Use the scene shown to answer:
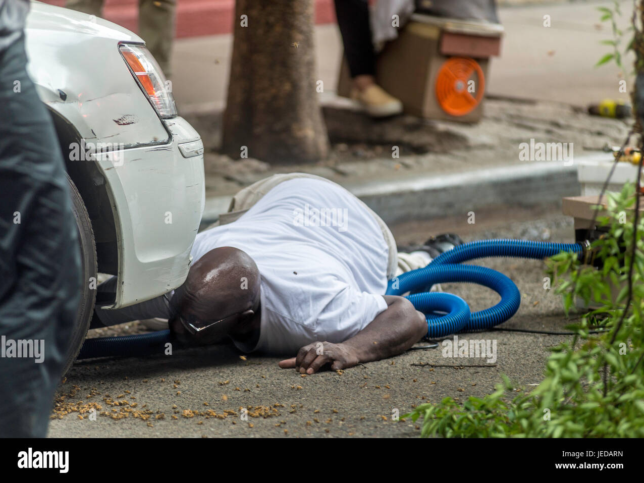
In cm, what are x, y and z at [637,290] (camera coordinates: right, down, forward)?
(76, 12, 410)

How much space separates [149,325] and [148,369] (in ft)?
3.60

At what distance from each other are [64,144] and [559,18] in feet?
62.0

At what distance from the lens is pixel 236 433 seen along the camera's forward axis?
5.22 m

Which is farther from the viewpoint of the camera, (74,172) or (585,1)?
(585,1)

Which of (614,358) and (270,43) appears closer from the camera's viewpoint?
(614,358)

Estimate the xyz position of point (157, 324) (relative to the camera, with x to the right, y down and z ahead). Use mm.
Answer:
(-736, 371, 7667)

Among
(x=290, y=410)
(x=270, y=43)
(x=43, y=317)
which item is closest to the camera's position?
(x=43, y=317)

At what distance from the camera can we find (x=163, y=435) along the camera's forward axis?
5.23 m

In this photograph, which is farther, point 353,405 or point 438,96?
point 438,96

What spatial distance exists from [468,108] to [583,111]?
7.24 ft

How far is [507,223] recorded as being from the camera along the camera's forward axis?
37.3 ft

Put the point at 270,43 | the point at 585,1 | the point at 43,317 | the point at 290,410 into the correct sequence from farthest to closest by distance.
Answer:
the point at 585,1
the point at 270,43
the point at 290,410
the point at 43,317

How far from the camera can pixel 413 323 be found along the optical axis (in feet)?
22.1

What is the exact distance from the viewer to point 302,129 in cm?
1194

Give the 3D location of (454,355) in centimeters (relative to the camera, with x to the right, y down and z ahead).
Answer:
(53, 46, 684)

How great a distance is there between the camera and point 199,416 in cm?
557

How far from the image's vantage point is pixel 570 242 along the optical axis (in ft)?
33.7

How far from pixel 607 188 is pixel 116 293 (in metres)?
2.92

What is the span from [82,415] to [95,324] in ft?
4.77

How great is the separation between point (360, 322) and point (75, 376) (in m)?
1.11

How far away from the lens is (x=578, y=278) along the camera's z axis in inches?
164

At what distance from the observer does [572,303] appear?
417cm
